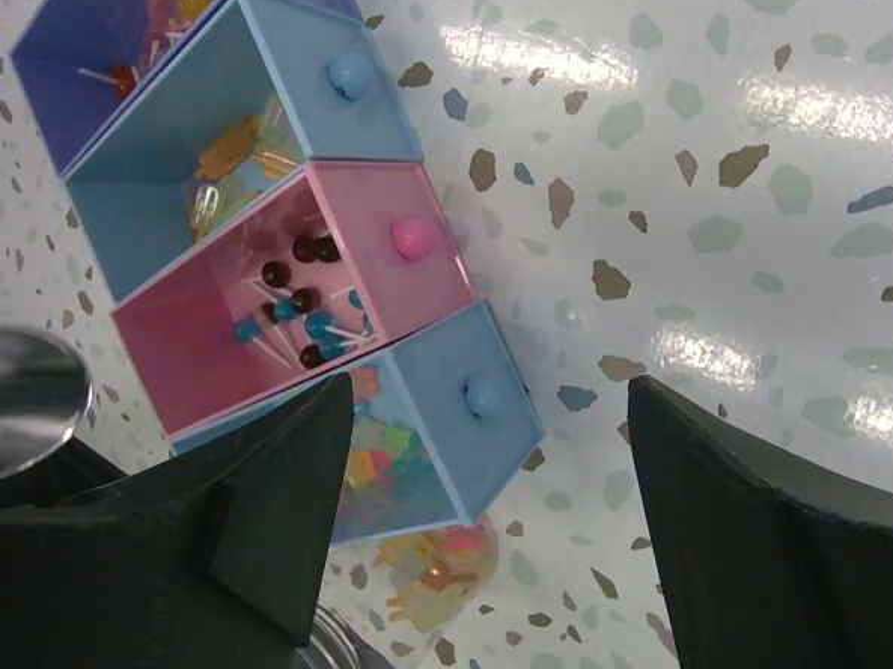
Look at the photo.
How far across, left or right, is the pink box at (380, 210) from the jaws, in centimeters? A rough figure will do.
5 cm left, approximately.
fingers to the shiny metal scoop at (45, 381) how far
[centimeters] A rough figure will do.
Something like 14 cm.
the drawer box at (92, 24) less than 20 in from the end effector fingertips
yes
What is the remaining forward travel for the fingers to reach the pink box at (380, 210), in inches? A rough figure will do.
The pink box at (380, 210): 4 in.
